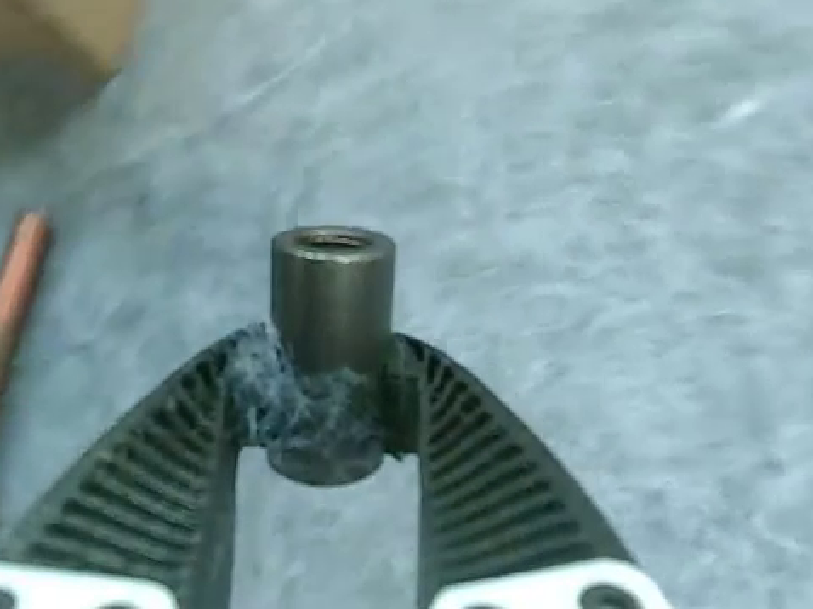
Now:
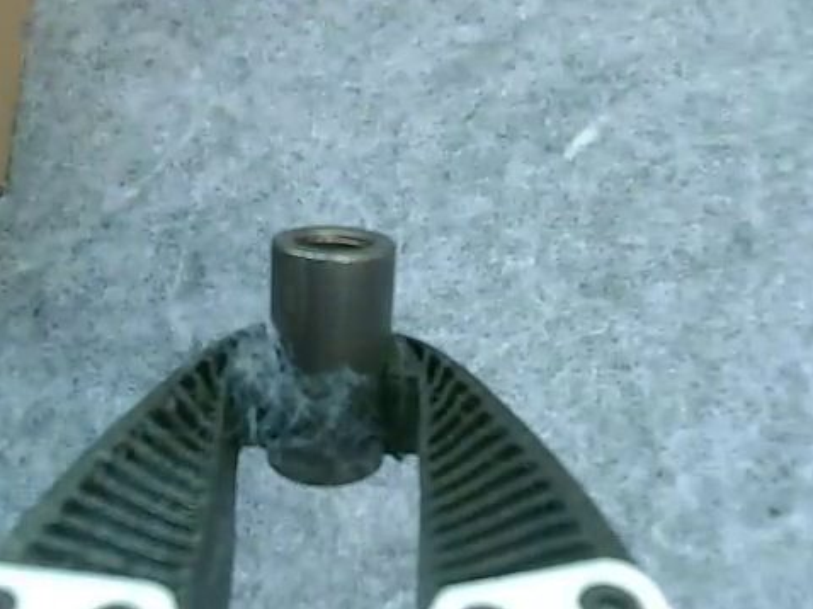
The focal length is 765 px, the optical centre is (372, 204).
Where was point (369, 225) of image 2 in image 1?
[499, 167]
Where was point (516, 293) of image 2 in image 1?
[645, 259]
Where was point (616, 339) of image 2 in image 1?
[744, 321]
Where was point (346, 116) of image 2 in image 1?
[493, 46]
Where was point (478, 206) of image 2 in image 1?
[619, 163]
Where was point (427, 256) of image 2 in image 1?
[556, 206]
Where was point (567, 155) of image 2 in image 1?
[720, 125]
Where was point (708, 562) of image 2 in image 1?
[803, 558]
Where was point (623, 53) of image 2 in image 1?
[800, 25]
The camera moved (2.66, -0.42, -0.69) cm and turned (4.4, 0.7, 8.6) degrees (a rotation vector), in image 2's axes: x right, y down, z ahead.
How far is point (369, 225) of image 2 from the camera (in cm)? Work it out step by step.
Same point in image 1: (499, 167)
Lens distortion: small
With the camera's turn undone = (499, 167) rotated by (-4.4, -0.7, -8.6) degrees = (487, 208)
Disparity in x = 487 - 369 = 118 px
Pixels from centre = 487 - 372 = 115 px
Depth = (focal length · move right - pixels from centre · move ahead) / disparity = (765 · 2.66 - 115 · (-0.69)) / 118 = (2034.9 - (-79.35)) / 118 = 2114.25 / 118 = 17.9 cm
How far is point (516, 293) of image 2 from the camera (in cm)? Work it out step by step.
Same point in image 1: (645, 259)
Lens distortion: small
With the camera's turn undone = (645, 259) rotated by (-4.4, -0.7, -8.6) degrees = (646, 277)
Disparity in x = 646 - 516 = 130 px
Pixels from centre = 646 - 372 = 274 px
Depth = (focal length · move right - pixels from centre · move ahead) / disparity = (765 · 2.66 - 274 · (-0.69)) / 130 = (2034.9 - (-189.06)) / 130 = 2223.96 / 130 = 17.1 cm
